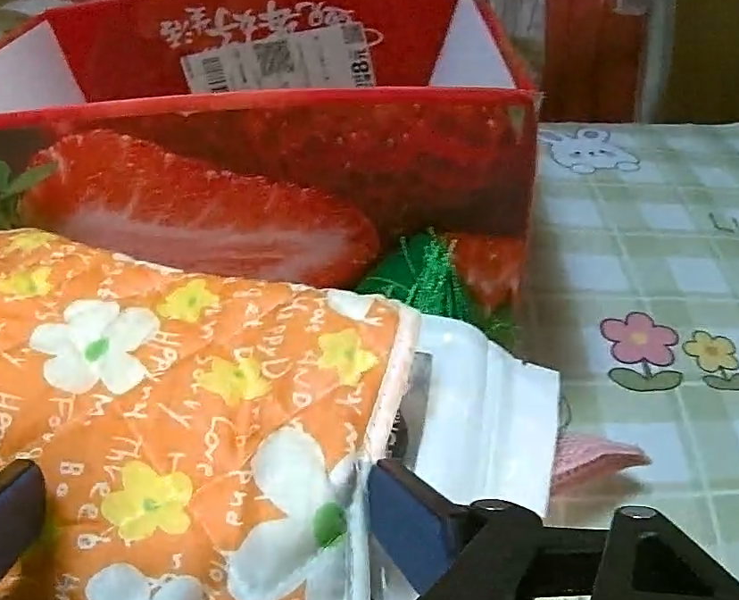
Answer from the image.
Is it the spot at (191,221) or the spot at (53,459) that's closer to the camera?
the spot at (53,459)

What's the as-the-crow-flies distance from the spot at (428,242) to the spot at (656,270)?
18.3cm

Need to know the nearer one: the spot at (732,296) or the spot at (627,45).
the spot at (732,296)

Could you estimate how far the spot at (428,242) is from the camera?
25.6cm

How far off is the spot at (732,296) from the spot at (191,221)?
29.6cm

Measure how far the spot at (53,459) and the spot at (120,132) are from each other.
15.3cm

